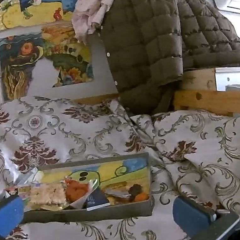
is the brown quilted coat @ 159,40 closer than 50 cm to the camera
no
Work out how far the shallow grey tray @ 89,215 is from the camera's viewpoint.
41.9 cm
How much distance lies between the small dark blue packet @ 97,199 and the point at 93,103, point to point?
88.7 cm
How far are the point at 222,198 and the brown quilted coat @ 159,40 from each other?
63.6 cm
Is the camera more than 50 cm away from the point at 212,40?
yes
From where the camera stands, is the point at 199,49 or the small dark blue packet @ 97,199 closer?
the small dark blue packet @ 97,199
